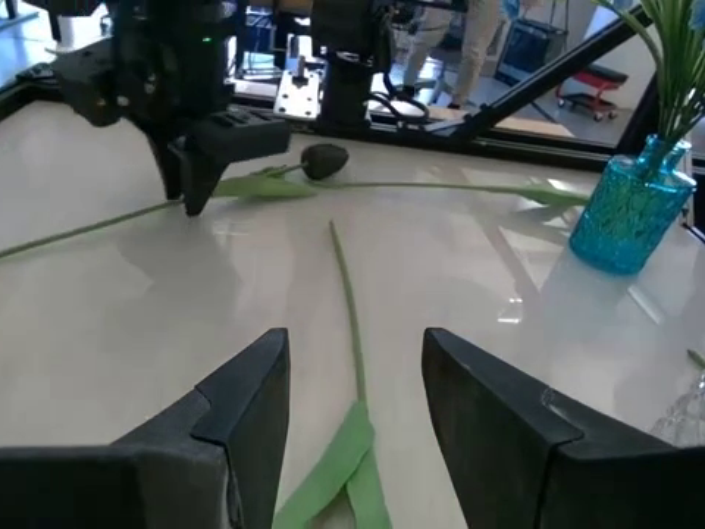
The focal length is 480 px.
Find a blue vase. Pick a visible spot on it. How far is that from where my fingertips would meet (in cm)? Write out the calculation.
Where the fingertips would meet: at (357, 352), depth ≈ 11.0 cm
Blue vase: at (642, 191), depth ≈ 35.8 cm
Forward = object depth − fingertip depth = 35.8 − 11.0 = 24.8 cm
Right of the fingertips ≈ 24.0 cm
Down from the fingertips ≈ -7.8 cm
Total distance = √(forward² + right² + down²) = √(24.8² + 24.0² + (-7.8)²) = 35.4 cm
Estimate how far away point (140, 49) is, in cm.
28.4
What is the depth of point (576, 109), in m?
3.475
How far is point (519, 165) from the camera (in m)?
0.564
